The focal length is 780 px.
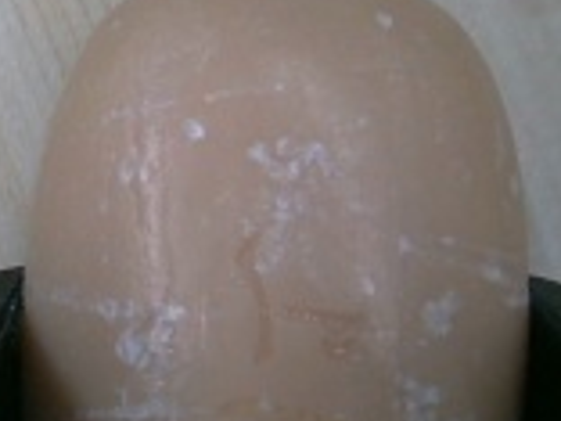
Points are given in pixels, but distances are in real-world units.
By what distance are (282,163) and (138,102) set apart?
15mm

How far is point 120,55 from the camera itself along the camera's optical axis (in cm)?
7.8

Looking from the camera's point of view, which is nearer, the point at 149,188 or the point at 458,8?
the point at 149,188

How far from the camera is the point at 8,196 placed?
0.364ft

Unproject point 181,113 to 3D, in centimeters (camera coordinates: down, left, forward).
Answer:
(-0.9, 0.9, 7.3)

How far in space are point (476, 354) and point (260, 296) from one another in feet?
0.07

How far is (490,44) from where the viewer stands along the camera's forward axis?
4.73 inches

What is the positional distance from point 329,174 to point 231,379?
0.02 meters

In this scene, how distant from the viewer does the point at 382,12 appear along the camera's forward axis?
8.0 centimetres

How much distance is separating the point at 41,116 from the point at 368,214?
59 mm

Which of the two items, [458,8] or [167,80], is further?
[458,8]

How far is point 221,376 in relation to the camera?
0.07 meters

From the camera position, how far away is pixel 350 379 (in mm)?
71

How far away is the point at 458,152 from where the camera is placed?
0.08 meters

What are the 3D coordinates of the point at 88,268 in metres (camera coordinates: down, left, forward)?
(0.005, 0.018, 0.073)

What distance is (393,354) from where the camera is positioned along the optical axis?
73mm

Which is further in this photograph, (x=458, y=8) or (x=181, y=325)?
(x=458, y=8)

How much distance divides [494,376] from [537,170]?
5.0cm

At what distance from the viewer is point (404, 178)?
7.5 centimetres

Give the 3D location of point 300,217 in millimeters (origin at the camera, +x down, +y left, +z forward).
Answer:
(1, -2, 72)

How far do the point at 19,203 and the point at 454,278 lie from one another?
0.07 meters
